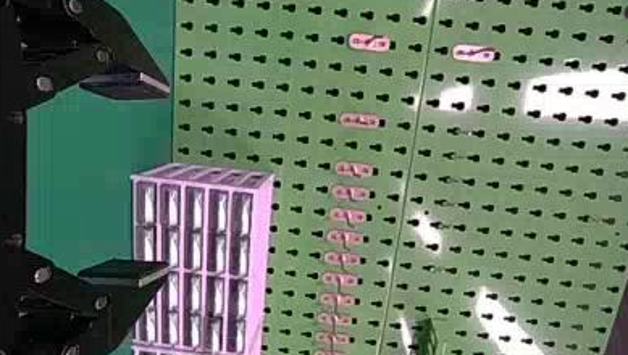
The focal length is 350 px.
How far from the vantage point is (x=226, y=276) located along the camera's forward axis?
614mm

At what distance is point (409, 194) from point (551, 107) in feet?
1.051

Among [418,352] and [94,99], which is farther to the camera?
[418,352]

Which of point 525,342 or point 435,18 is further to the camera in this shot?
point 525,342

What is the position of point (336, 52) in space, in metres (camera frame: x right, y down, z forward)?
(0.044, -0.243, 0.677)

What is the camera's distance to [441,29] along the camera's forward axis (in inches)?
25.81

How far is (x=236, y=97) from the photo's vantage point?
706 mm

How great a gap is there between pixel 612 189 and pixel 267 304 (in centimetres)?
76.7

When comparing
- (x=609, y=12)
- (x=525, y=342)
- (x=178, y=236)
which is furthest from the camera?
(x=525, y=342)

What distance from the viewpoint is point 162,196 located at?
0.591m

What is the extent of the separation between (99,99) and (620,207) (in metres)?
0.972

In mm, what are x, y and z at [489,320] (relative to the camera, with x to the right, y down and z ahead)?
(393, 319, 768)

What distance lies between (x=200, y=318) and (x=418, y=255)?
0.456m

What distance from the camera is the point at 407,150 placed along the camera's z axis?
27.76 inches

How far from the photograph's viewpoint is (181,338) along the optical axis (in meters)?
0.647

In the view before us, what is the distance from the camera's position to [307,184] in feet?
2.404

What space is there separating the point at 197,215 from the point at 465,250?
1.806ft

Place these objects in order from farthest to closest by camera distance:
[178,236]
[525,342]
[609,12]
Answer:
[525,342] > [609,12] > [178,236]

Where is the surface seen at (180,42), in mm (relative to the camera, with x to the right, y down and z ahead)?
(-266, -267, 691)

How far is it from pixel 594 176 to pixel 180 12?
0.889m

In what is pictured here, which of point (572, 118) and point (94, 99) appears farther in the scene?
point (572, 118)

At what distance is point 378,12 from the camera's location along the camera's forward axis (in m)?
0.657

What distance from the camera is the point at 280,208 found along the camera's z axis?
2.451ft
